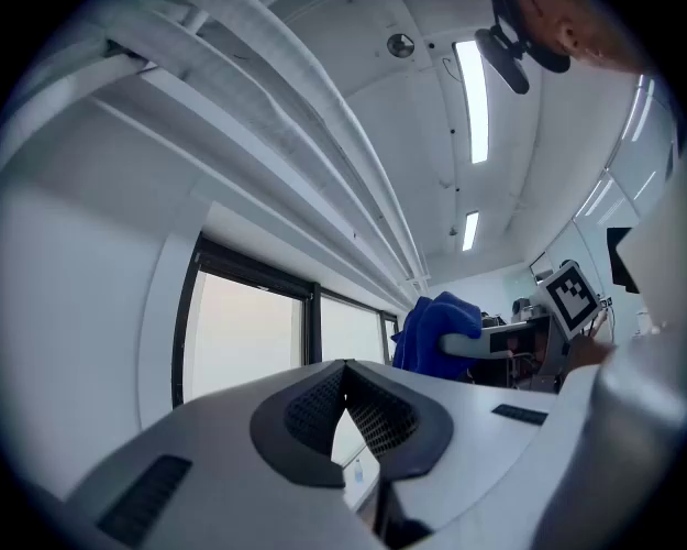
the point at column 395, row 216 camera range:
1009 mm.
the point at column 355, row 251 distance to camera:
1408 mm.
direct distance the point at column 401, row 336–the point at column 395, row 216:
956 mm.
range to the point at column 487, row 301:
3165 mm.
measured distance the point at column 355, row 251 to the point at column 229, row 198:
1016 mm.
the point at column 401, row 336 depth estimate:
211 mm.
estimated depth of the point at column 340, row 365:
97 mm.
